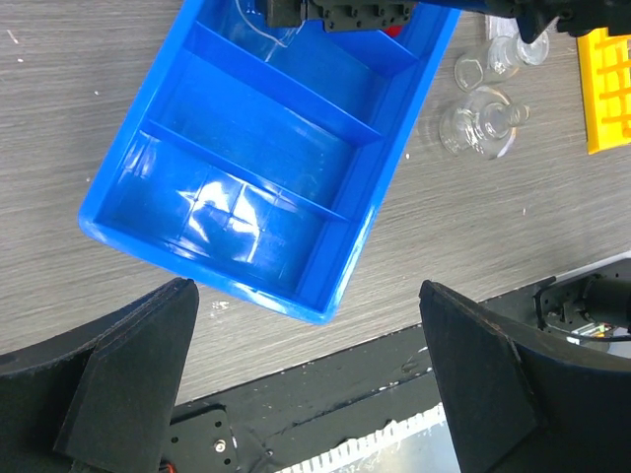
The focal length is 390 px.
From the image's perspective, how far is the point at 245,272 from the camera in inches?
14.54

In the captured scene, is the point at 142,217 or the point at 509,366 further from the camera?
the point at 142,217

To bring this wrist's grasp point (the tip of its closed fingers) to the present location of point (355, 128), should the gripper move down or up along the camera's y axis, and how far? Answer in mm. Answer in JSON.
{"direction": "up", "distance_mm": 119}

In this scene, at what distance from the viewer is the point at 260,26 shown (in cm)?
36.1

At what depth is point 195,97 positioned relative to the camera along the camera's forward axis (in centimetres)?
34.5

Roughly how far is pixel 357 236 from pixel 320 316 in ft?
0.236

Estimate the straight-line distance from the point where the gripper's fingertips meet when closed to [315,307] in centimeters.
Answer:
18.0

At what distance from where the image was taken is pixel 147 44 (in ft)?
1.090

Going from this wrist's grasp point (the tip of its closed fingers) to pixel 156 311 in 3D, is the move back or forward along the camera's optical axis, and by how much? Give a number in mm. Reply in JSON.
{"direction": "back", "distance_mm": 40}

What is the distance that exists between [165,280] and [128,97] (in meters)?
0.163

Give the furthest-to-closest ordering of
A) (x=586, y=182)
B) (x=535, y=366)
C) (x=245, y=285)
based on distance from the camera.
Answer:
1. (x=586, y=182)
2. (x=245, y=285)
3. (x=535, y=366)

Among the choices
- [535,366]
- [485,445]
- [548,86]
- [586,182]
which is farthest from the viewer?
[586,182]

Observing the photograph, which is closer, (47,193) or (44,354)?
(44,354)

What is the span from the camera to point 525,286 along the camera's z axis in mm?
501

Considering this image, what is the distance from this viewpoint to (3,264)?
30.6cm

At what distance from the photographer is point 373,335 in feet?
1.401

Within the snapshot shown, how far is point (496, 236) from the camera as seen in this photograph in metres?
0.479

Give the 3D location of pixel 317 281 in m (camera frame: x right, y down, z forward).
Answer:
(0.001, 0.038, 0.350)

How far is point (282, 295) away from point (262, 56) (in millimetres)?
224

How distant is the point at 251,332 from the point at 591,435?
1.122 ft

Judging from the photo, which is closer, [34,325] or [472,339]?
[472,339]

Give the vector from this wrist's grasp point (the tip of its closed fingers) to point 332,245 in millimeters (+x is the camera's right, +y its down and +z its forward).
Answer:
(18, -12, 203)

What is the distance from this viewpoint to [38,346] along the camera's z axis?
82 mm

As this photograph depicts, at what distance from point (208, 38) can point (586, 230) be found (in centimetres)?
53.7

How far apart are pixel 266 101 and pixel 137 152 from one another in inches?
4.95

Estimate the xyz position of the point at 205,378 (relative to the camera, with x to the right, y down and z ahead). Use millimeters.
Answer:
(-106, 134, 367)

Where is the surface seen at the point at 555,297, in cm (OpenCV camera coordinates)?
(31.6, 7.7, 50.7)
